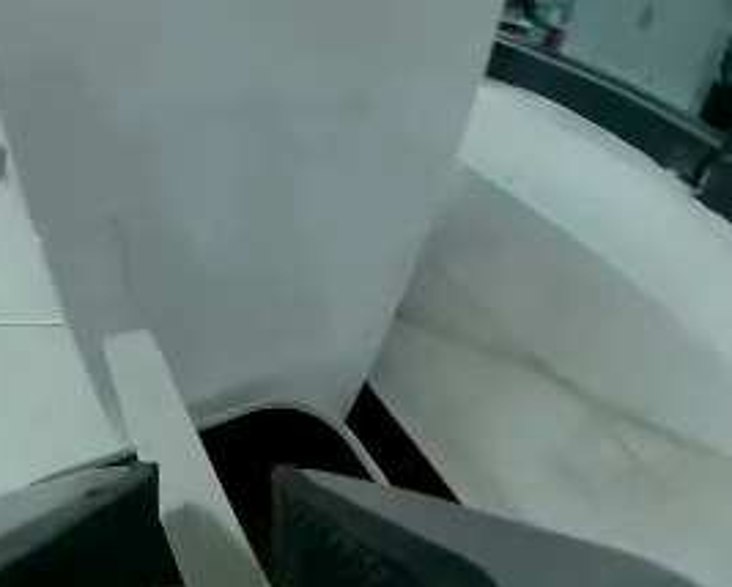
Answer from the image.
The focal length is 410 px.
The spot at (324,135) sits 20.9 cm from the camera.
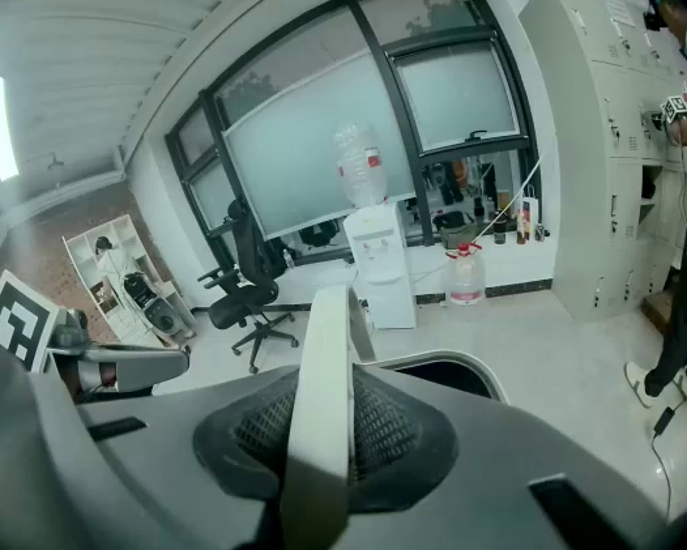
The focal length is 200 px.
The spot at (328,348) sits 9.8 cm from the camera.
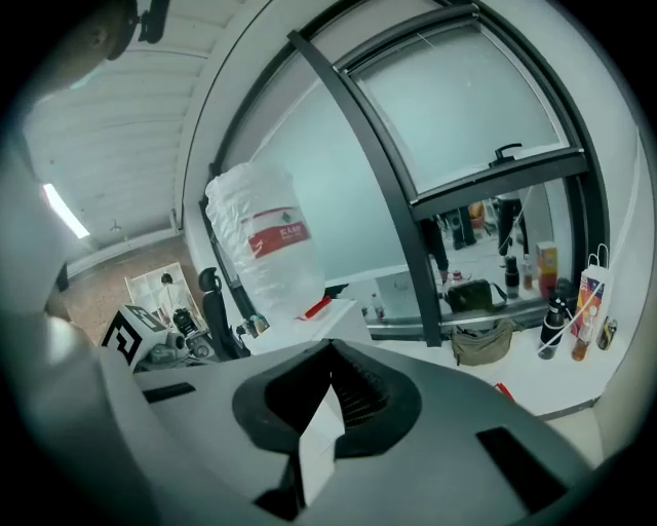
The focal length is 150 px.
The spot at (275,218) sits 36.8 cm from the camera.
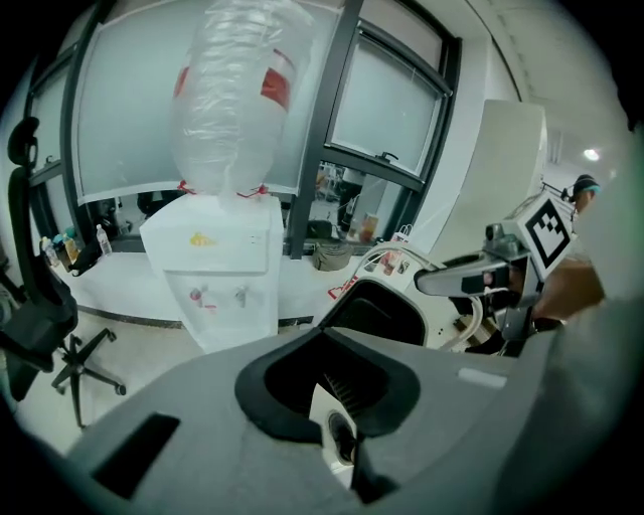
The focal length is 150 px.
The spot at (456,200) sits 81.5 cm from the camera.
